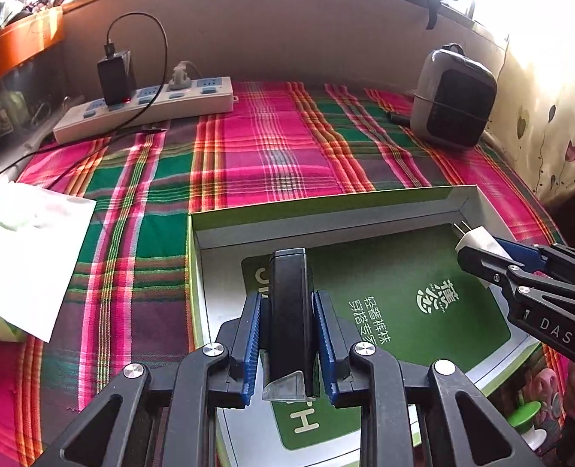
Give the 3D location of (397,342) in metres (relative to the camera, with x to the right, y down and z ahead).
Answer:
(0.067, 0.066, 0.141)

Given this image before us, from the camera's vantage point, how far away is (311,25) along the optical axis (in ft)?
1.138

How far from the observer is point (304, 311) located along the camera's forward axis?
105 mm

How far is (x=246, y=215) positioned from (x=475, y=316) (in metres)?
0.181

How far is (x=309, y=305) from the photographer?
10.7 cm

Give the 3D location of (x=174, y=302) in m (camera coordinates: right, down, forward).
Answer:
(-0.067, 0.042, 0.145)

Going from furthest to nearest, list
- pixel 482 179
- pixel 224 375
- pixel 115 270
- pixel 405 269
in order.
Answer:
1. pixel 482 179
2. pixel 405 269
3. pixel 115 270
4. pixel 224 375

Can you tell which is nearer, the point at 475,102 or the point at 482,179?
the point at 475,102

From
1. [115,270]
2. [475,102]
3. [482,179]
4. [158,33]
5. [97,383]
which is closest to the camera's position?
[97,383]

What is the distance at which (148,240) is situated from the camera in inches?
6.63

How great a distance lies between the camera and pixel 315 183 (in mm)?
223

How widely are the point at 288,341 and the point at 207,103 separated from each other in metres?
0.285

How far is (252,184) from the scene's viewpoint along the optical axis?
212mm

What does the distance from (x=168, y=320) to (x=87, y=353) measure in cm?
6.1

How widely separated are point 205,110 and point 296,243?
0.218 metres

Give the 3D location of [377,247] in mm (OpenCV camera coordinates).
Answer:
(66, 10, 185)

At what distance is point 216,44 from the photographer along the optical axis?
35.7 centimetres

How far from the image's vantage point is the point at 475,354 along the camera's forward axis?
0.136 meters

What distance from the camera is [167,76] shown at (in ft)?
1.242

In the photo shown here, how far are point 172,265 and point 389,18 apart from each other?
0.510 metres

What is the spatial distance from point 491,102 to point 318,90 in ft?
0.878

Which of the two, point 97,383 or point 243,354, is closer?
point 243,354

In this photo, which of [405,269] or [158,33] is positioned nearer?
[405,269]
